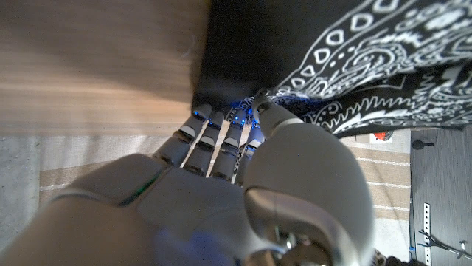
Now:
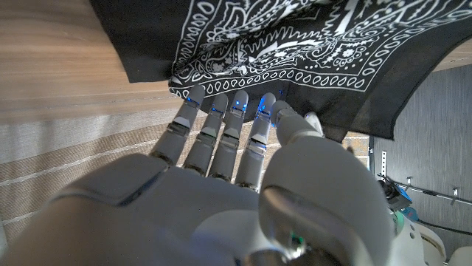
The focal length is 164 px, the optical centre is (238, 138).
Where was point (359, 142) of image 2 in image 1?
[398, 191]
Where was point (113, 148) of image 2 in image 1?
hidden
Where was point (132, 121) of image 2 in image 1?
hidden
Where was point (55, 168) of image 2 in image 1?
hidden
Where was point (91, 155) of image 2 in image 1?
hidden
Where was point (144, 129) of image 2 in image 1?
hidden
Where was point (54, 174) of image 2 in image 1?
hidden
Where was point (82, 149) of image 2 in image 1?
hidden
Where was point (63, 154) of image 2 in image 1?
hidden
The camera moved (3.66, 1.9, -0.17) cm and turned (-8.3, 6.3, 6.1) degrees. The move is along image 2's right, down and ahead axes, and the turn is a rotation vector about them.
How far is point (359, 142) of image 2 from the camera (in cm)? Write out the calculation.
Same point in image 1: (398, 191)
Lens distortion: small
Corrected for the turn = (398, 191) rotated by (8.3, -6.3, -6.1) degrees = (365, 148)
Shift in x = 365 − 359 = 6 px, too small to triangulate
Depth ≈ 92.7 cm
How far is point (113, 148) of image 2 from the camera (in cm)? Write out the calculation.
Same point in image 1: hidden, so can't triangulate
Depth ≈ 55.9 cm
